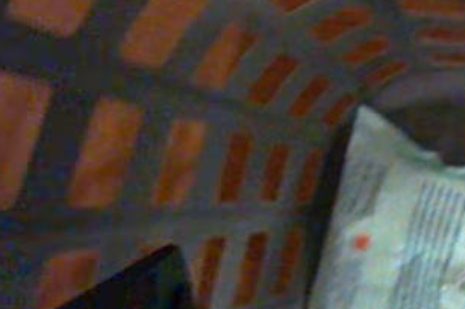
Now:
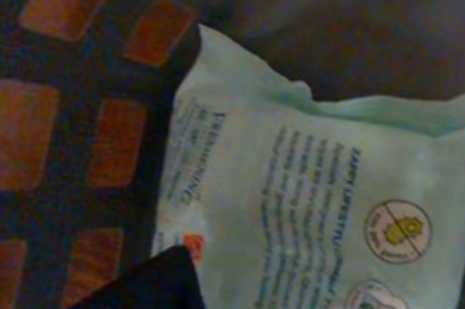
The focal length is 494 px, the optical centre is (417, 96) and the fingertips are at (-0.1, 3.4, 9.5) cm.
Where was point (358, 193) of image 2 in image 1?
out of view
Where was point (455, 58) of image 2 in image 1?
out of view
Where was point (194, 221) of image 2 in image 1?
[365, 228]
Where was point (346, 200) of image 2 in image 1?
[459, 223]
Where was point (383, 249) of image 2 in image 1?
out of view
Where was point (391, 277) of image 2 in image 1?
out of view
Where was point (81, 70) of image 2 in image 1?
[303, 134]
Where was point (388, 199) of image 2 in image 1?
out of view
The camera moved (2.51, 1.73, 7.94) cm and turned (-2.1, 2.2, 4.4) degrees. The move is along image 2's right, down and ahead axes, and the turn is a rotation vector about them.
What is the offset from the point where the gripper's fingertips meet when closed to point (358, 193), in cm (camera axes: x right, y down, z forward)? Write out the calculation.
In image 1: out of view, so can't triangulate
Depth by eye ≈ 10.0 cm
Right of the camera = (x − centre x) × depth / focal length = (358 − 417) × 10.0 / 494 = -1.2 cm
Down from the camera = (y − centre y) × depth / focal length = (193 − 96) × 10.0 / 494 = 2.0 cm
From the fingertips = (right, down, depth) − fingertips = (-1.2, 2.0, 10.0) − (-0.1, 3.4, 9.5) = (-1.1, -1.4, 0.5) cm
Would closing now pinch that exact spot? maybe
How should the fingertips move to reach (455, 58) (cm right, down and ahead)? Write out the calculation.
In image 1: out of view, so can't triangulate
Depth by eye ≈ 12.6 cm
Right of the camera = (x − centre x) × depth / focal length = (455 − 417) × 12.6 / 494 = 1.0 cm
Down from the camera = (y − centre y) × depth / focal length = (58 − 96) × 12.6 / 494 = -1.0 cm
From the fingertips = (right, down, depth) − fingertips = (1.0, -1.0, 12.6) − (-0.1, 3.4, 9.5) = (1.1, -4.4, 3.1) cm
Would closing now pinch that exact spot? no
